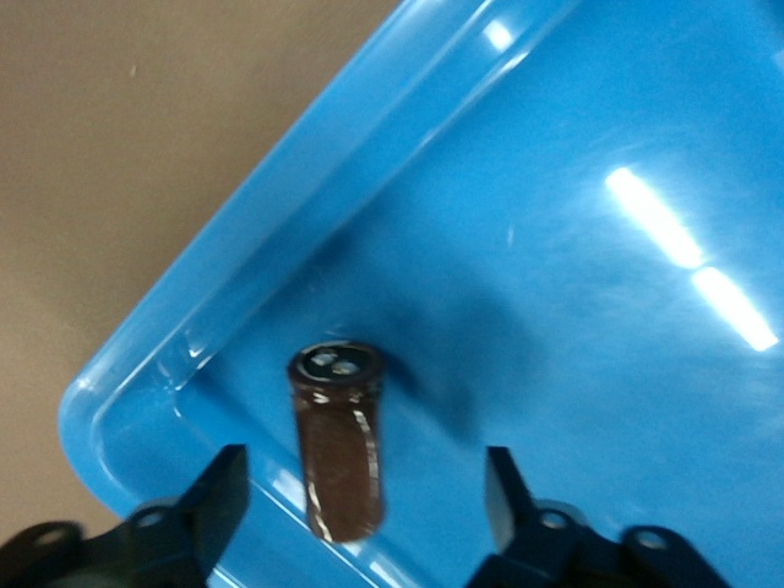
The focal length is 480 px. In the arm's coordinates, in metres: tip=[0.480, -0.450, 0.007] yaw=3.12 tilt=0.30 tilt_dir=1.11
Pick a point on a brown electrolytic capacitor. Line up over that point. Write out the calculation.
Brown electrolytic capacitor: pixel (338, 452)
Spot straight below the gripper: (366, 478)
Gap right in the image ≈ -0.004 m
Gap up in the image ≈ 0.022 m
Image right, in the arm's axes = (cos(yaw), sin(yaw)) = (cos(3.12), sin(3.12)) = (-1.000, 0.022)
Image up, in the arm's axes = (-sin(yaw), cos(yaw)) = (-0.022, -1.000)
Move = gap right × image right + gap up × image up = -0.004 × (-1.000, 0.022) + 0.022 × (-0.022, -1.000) = (0.004, -0.022) m
New position = tip + move = (0.480, -0.450) + (0.004, -0.022) = (0.484, -0.472) m
Length of the move = √(0.004² + (-0.022)²) = 0.022 m
Already lined up (within 0.02 m)? 0.022 ≥ 0.02, so no
